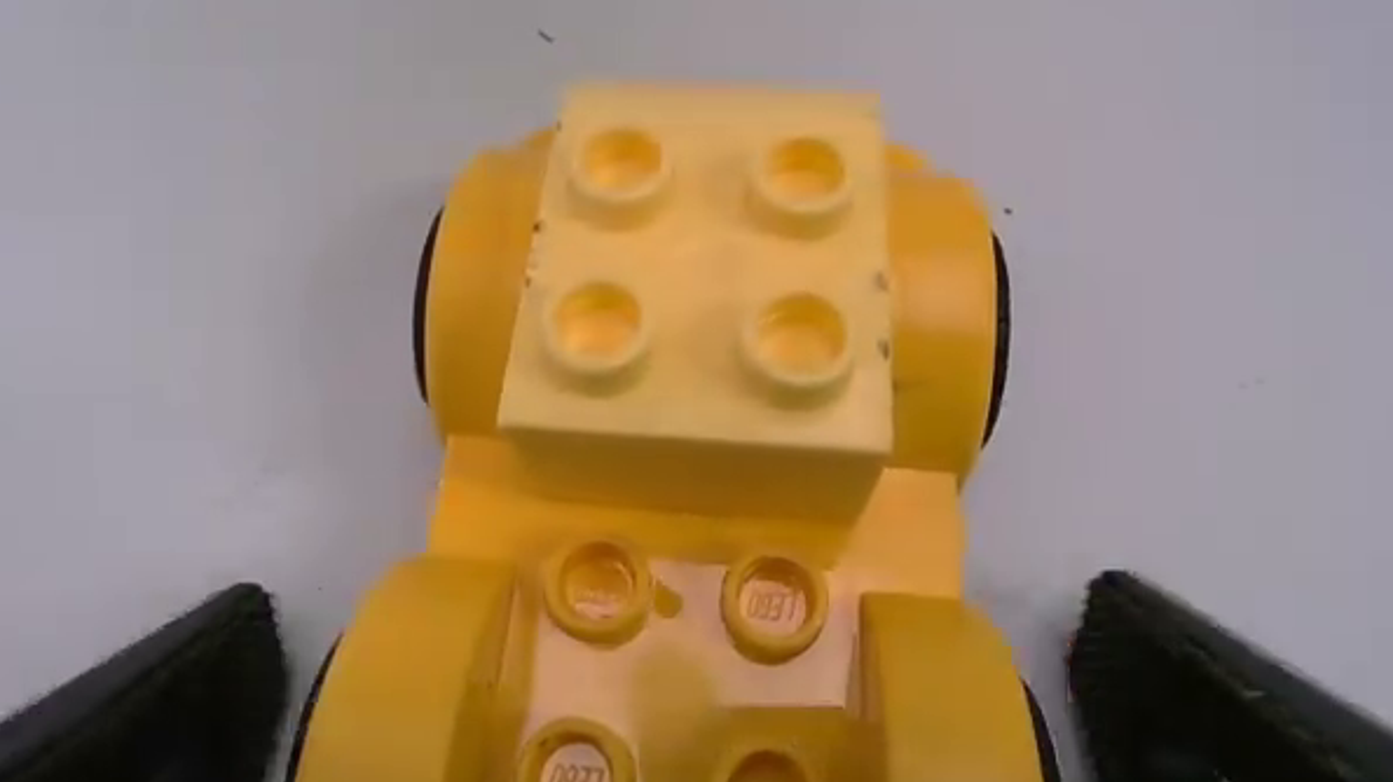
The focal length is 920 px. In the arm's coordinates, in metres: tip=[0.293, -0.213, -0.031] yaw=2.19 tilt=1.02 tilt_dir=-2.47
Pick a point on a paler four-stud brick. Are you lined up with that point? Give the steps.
Paler four-stud brick: pixel (703, 279)
Going straight down, the gripper lands at: (680, 630)
Gap right in the picture ≈ 0.005 m
Gap up in the picture ≈ 0.022 m
Picture right, in the arm's axes = (cos(yaw), sin(yaw)) = (cos(2.19), sin(2.19)) = (-0.580, 0.814)
Picture up, in the arm's axes = (-sin(yaw), cos(yaw)) = (-0.814, -0.580)
Move = gap right · picture right + gap up · picture up = 0.005 · (-0.580, 0.814) + 0.022 · (-0.814, -0.580) = (-0.021, -0.009) m
Goal = tip + move = (0.293, -0.213) + (-0.021, -0.009) = (0.272, -0.222) m
Distance to move = √((-0.021)² + (-0.009)²) = 0.023 m
Lined up (within 0.02 m)? 0.023 ≥ 0.02, so no
